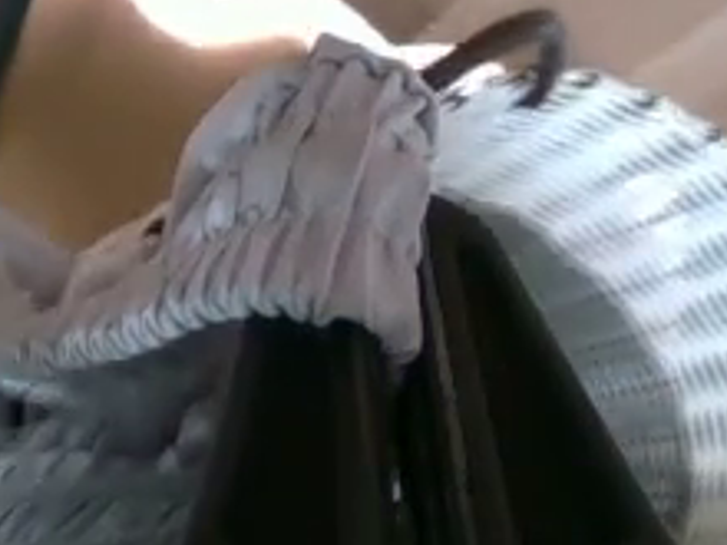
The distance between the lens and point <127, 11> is 34 inches.
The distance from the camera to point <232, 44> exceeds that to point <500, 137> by 13 inches.
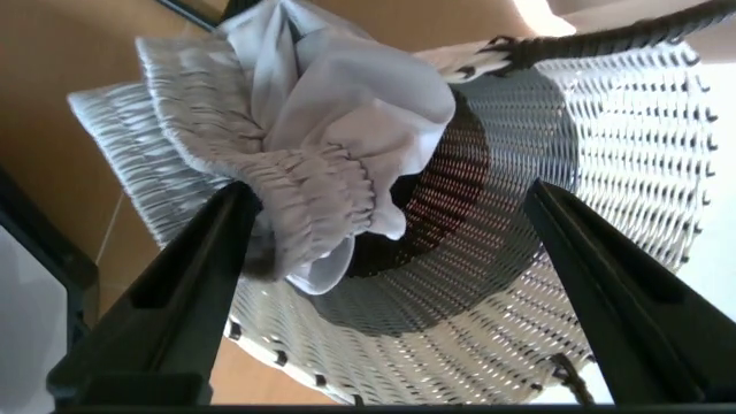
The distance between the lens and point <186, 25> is 20 inches.
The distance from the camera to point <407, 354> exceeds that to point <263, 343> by 7 inches.
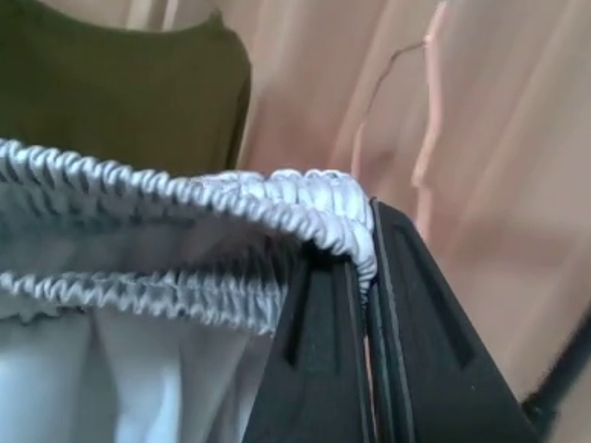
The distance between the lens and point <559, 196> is 20 inches.
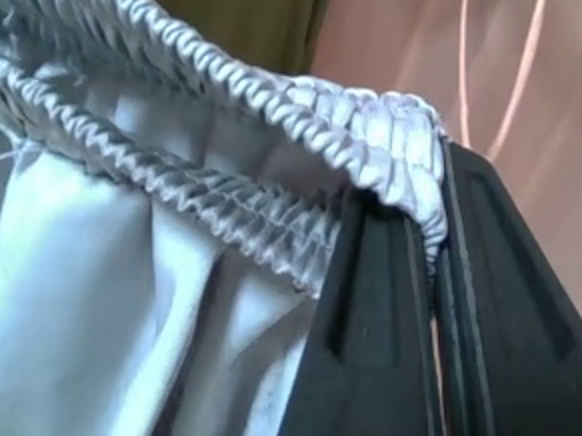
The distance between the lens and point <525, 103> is 24 inches.
